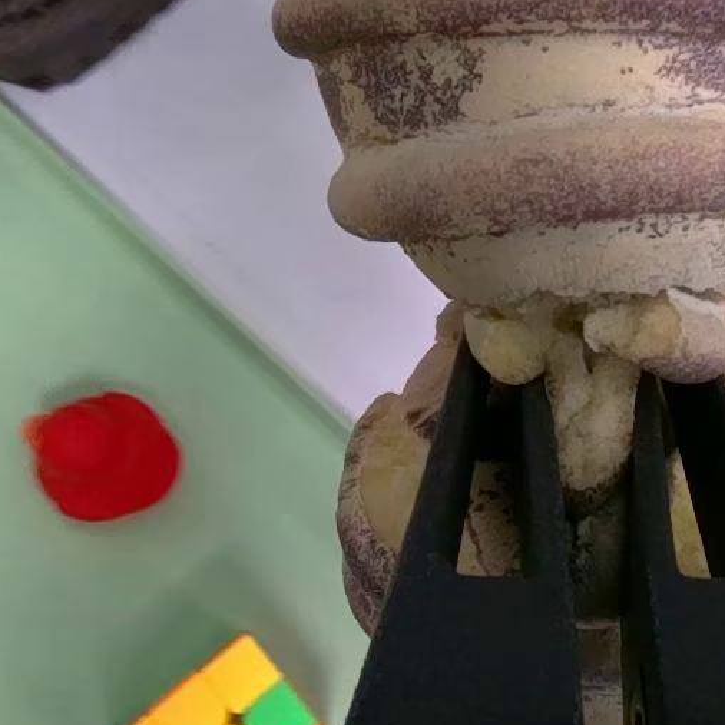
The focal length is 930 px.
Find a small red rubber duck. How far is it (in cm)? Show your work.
Pixel: (108, 453)
Opposite edges: (86, 399), (125, 514)
Size in pixels = √((125 − 86)² + (514 − 399)²) = 121 px
Real size ≈ 4.3 cm
Distance = focal length × real size / size in pixels = 930 × 4.3 / 121 = 33.0 cm
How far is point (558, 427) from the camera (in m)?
0.093
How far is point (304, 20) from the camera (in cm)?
8.5
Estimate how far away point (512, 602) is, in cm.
7.3
